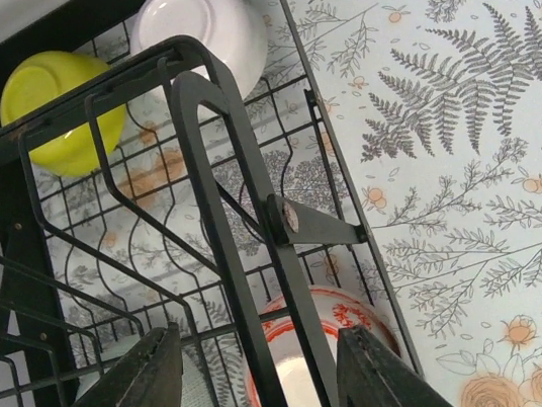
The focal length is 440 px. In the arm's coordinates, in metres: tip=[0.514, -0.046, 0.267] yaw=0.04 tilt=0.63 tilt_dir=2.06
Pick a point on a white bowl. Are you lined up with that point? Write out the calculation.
White bowl: at (195, 8)
Where the gripper would land if it went straight down: (265, 342)
Error right in the image: about -0.100 m
Error up in the image: about 0.192 m
Image right, in the arm's axes = (cos(yaw), sin(yaw)) = (cos(0.04), sin(0.04)) = (0.999, 0.040)
Image up, in the arm's axes = (-sin(yaw), cos(yaw)) = (-0.040, 0.999)
Move = error right * image right + error up * image up = -0.100 * (0.999, 0.040) + 0.192 * (-0.040, 0.999) = (-0.108, 0.188) m
New position = tip + move = (0.514, -0.046) + (-0.108, 0.188) = (0.406, 0.142) m
Distance to move = sqrt((-0.108)^2 + 0.188^2) = 0.217 m
Lined up (within 0.02 m)? 0.217 >= 0.02, so no
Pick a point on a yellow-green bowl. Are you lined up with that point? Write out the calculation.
Yellow-green bowl: at (53, 72)
Where the gripper would land if it went straight down: (265, 342)
Error right in the image: about -0.227 m
Error up in the image: about 0.161 m
Image right, in the arm's axes = (cos(yaw), sin(yaw)) = (cos(0.04), sin(0.04)) = (0.999, 0.040)
Image up, in the arm's axes = (-sin(yaw), cos(yaw)) = (-0.040, 0.999)
Move = error right * image right + error up * image up = -0.227 * (0.999, 0.040) + 0.161 * (-0.040, 0.999) = (-0.233, 0.152) m
New position = tip + move = (0.514, -0.046) + (-0.233, 0.152) = (0.281, 0.106) m
Distance to move = sqrt((-0.233)^2 + 0.152^2) = 0.278 m
Lined up (within 0.02 m)? 0.278 >= 0.02, so no
